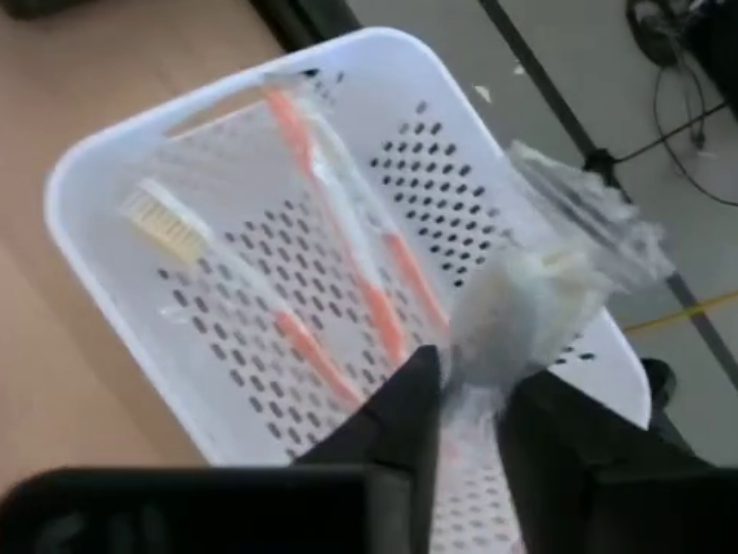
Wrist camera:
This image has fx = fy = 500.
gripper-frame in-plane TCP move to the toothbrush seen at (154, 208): Left 0.111 m, up 0.015 m.
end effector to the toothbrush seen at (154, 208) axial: 0.089 m.
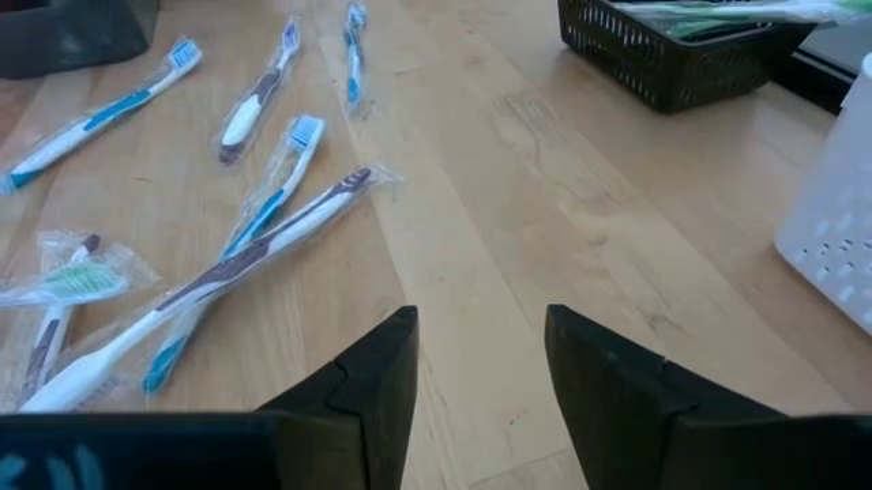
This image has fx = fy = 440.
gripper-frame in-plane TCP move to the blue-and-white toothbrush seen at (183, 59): Left 0.227 m, up 0.075 m.
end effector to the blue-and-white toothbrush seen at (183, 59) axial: 0.303 m.
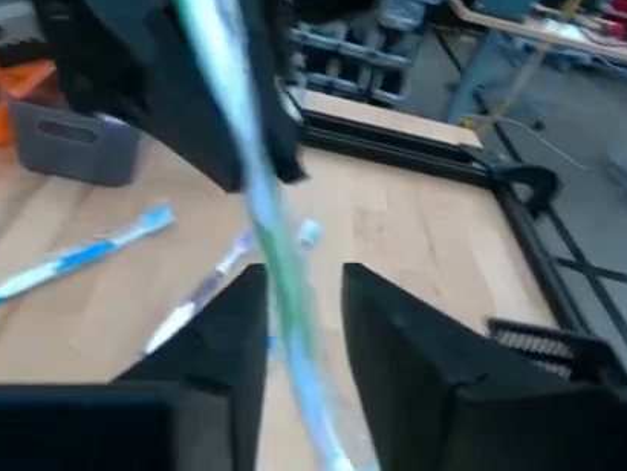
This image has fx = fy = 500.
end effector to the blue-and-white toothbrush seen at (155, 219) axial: 0.347 m.
